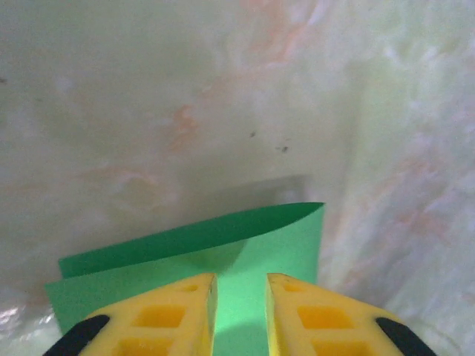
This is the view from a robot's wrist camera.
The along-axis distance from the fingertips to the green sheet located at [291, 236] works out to 2 centimetres.
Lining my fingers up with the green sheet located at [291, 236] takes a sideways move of 2 centimetres right.
